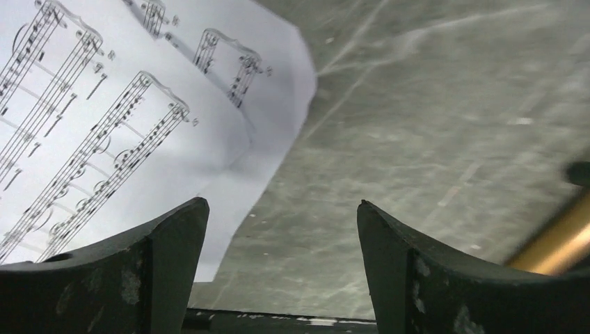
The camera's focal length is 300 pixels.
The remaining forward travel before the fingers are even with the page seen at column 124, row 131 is 3.5cm.
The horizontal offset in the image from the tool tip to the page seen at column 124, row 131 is 8.5cm to the left.
